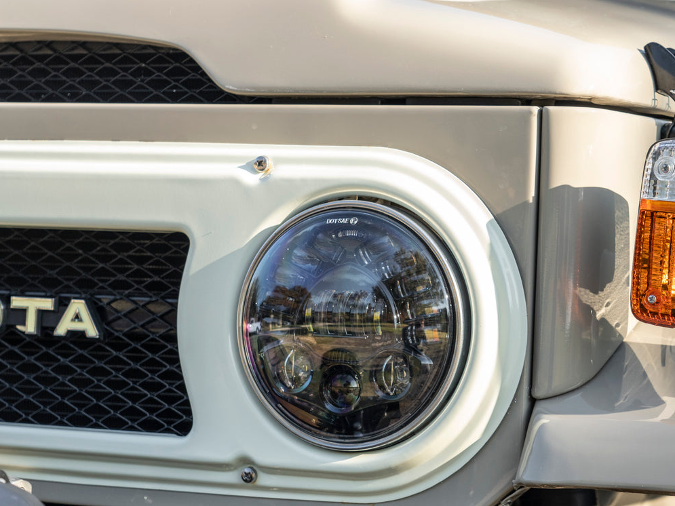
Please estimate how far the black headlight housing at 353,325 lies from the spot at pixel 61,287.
271 mm
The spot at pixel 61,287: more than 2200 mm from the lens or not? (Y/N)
N
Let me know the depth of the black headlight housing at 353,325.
965 mm
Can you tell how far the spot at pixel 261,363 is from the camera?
999 mm
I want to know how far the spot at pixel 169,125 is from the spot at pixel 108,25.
93 mm
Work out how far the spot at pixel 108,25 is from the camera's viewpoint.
1048 mm
